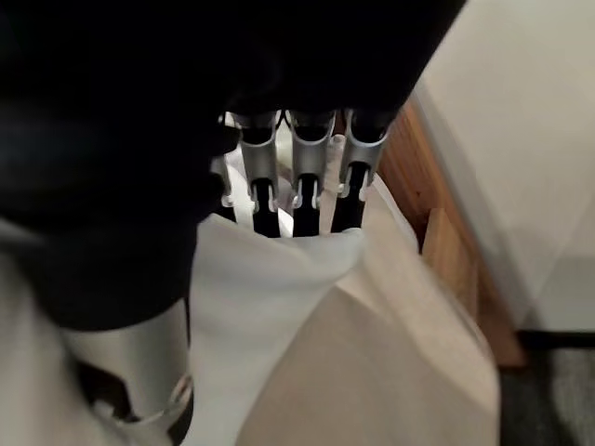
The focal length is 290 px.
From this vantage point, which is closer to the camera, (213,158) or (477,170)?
(213,158)

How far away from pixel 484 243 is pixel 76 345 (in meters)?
0.753

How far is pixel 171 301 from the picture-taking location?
2.91 inches

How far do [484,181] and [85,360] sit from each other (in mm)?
683

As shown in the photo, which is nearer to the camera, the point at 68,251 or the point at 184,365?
the point at 68,251

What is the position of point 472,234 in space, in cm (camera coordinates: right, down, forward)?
(41.1, -0.6, 64.0)

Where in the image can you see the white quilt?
(280, 317)

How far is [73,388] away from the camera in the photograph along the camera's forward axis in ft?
0.232

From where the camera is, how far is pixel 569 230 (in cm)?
55.1

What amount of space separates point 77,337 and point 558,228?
29.68 inches

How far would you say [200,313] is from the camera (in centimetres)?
11.2

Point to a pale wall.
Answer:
(521, 139)

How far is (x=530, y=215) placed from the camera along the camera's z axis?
0.569 metres

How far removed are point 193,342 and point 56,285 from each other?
0.198 feet

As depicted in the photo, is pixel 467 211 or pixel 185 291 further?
pixel 467 211

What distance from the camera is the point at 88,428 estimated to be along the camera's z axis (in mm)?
72

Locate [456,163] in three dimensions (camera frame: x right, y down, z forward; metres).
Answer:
(0.341, -0.144, 0.580)

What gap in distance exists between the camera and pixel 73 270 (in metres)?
0.060

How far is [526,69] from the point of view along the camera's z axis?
1.491 feet
